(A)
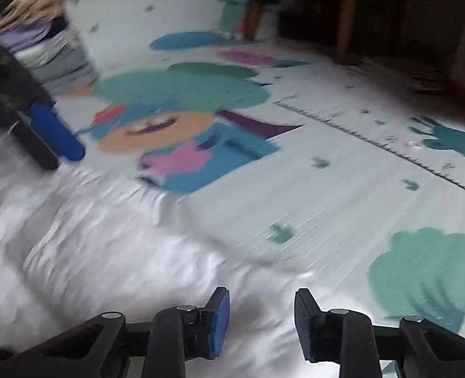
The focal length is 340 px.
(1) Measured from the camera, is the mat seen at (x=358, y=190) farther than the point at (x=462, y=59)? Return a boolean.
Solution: false
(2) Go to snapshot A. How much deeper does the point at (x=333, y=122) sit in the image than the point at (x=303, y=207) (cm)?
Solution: 18.6
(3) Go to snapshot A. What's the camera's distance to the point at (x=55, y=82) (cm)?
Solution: 53.1
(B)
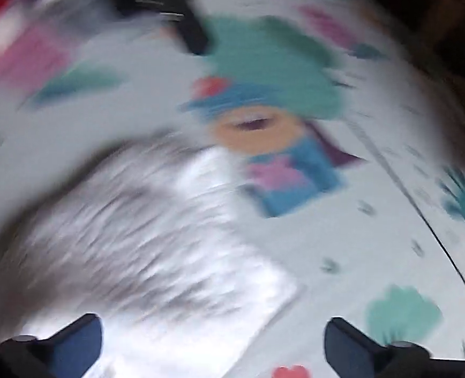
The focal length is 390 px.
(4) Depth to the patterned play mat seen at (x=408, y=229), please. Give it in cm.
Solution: 61.3
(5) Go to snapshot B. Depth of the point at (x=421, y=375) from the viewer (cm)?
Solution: 7.2
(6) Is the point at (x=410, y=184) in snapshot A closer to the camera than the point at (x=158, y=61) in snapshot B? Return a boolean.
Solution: true
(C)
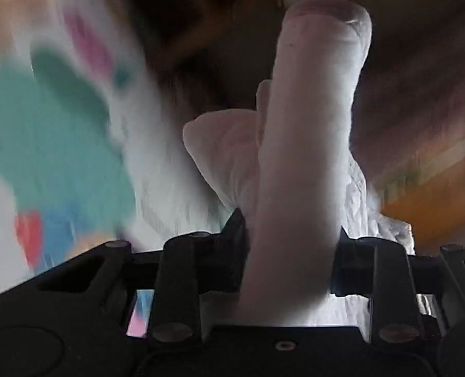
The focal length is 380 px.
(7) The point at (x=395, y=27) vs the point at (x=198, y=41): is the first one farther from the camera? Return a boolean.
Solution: true
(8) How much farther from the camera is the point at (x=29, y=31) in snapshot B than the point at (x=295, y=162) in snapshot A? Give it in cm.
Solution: 19.0
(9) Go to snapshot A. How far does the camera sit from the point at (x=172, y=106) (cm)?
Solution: 50.8
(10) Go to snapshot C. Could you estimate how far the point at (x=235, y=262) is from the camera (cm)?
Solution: 10.4
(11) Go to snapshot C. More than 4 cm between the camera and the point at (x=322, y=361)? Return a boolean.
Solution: true
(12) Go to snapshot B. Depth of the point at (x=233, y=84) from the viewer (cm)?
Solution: 65.6
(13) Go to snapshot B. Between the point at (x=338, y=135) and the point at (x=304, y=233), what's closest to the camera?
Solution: point at (x=304, y=233)
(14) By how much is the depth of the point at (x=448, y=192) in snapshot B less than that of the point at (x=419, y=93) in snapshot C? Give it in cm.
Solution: 24.0
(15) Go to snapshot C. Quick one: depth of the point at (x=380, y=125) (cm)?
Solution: 98.9
